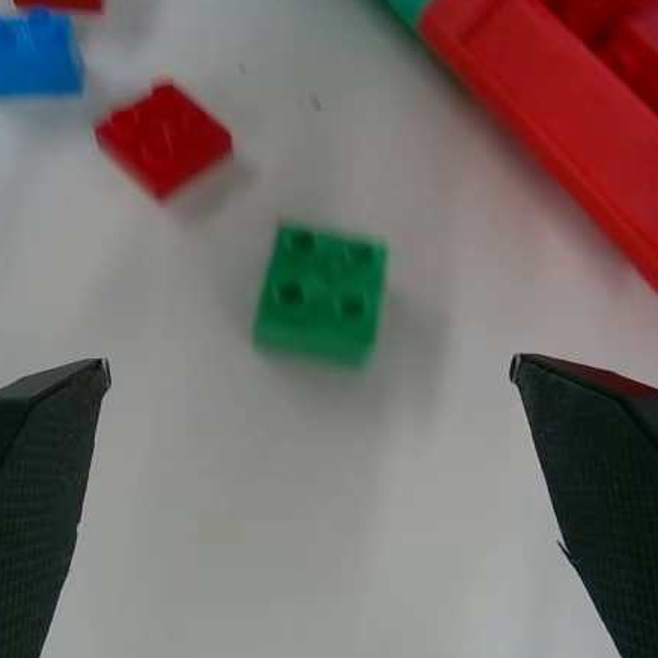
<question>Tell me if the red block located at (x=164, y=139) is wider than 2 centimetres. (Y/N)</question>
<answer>Y.</answer>
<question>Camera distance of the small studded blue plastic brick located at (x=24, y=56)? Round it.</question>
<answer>Approx. 18 centimetres.</answer>
